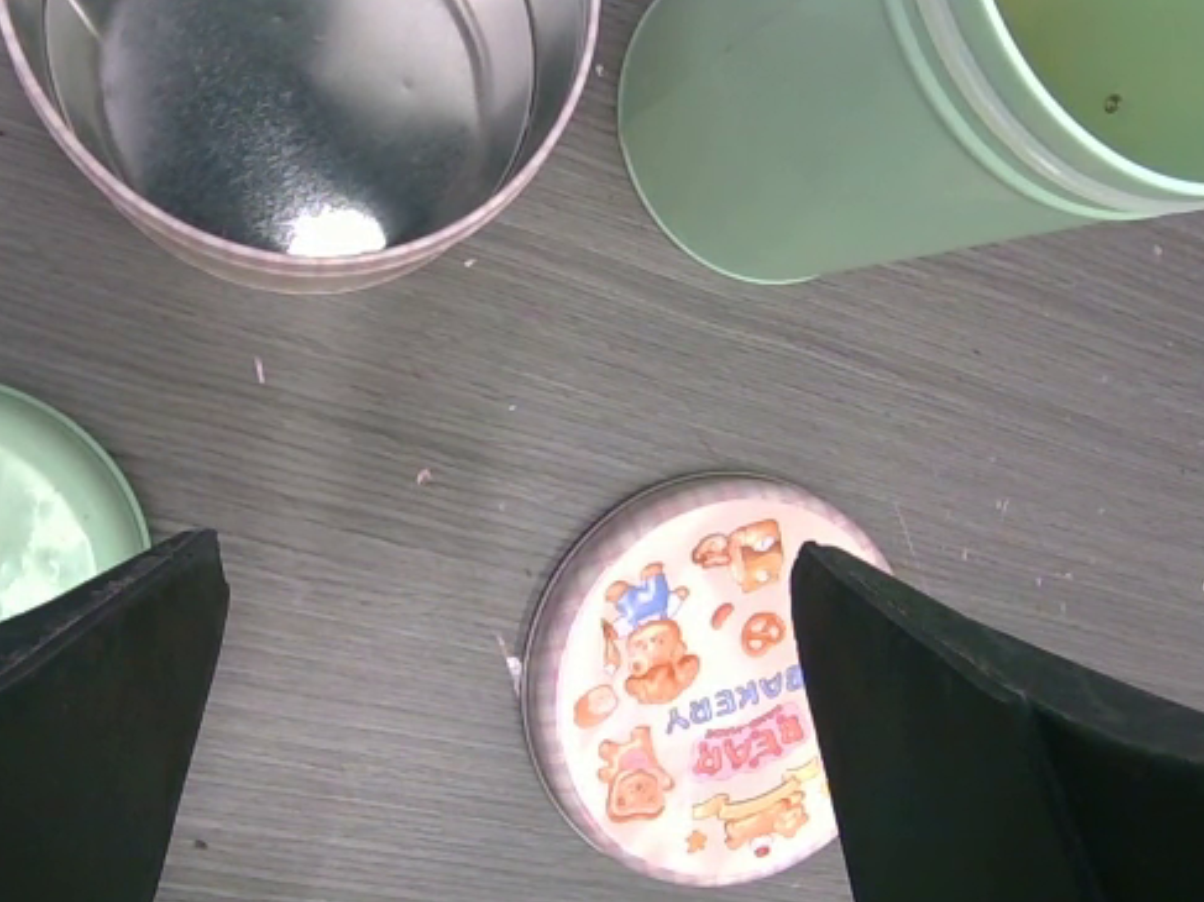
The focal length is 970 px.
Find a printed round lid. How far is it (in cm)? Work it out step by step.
Position in the image: (671, 732)
Edges: (656, 875), (731, 477)
Size in the image = sqrt((731 - 656)^2 + (875 - 477)^2) = 405 px
Real size: about 12.8 cm
Distance = focal length * real size / size in the image = 970 * 12.8 / 405 = 30.7 cm
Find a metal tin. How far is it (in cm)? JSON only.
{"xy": [307, 58], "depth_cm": 27.4}
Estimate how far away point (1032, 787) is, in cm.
8.1
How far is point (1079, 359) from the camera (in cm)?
35.1
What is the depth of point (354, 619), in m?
0.290
